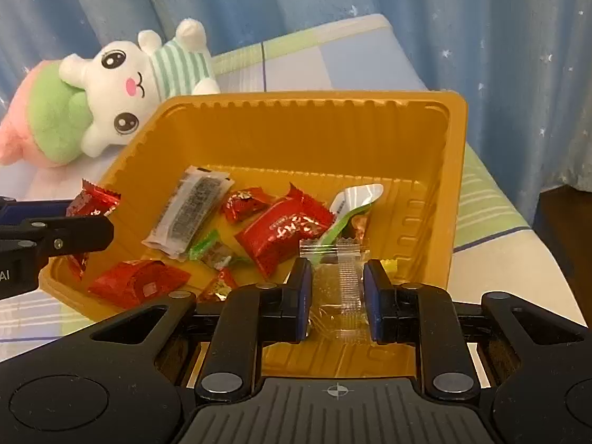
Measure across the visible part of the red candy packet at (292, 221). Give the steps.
Real size ≈ 5.9 cm
Endpoints: (252, 259), (316, 200)
Size in pixels = √((316 − 252)² + (259 − 200)²) = 87 px
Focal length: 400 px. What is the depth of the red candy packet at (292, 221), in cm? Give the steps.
Depth = focal length × real size ÷ size in pixels = 400 × 5.9 ÷ 87 = 27.1 cm
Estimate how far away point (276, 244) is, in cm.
25.3
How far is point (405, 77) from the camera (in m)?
0.41
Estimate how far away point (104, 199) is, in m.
0.19
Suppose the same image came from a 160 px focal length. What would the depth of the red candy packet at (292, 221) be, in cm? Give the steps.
Depth = focal length × real size ÷ size in pixels = 160 × 5.9 ÷ 87 = 10.9 cm
